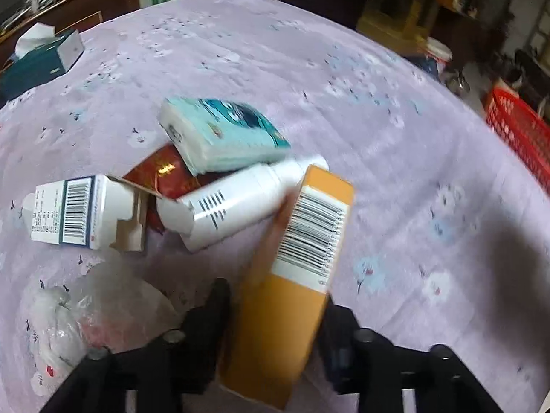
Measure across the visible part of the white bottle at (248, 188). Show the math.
Real span ≈ 2.9 cm
Opposite edges: (240, 170), (262, 218)
Span in pixels = sqrt((262 - 240)^2 + (218 - 170)^2) = 53 px
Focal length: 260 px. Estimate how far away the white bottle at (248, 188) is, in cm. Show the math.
Distance = focal length * real span / span in pixels = 260 * 2.9 / 53 = 14.2 cm
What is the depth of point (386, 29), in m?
1.474
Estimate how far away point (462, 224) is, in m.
0.165
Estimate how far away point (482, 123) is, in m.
0.234
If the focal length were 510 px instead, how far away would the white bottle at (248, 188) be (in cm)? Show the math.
Distance = focal length * real span / span in pixels = 510 * 2.9 / 53 = 27.9 cm
